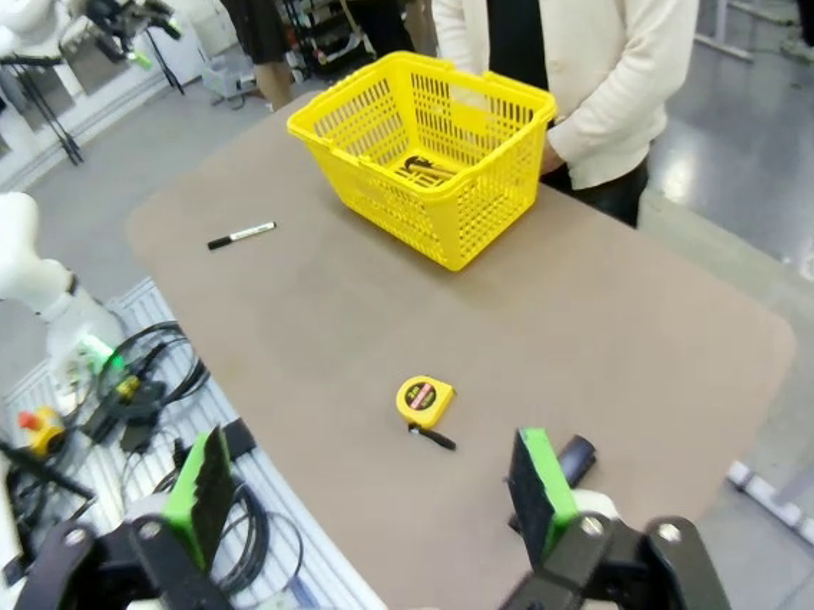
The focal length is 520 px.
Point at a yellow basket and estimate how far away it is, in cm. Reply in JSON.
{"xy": [429, 148], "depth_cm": 93.1}
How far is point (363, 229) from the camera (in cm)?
86.1
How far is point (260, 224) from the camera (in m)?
0.955
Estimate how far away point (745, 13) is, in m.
2.723
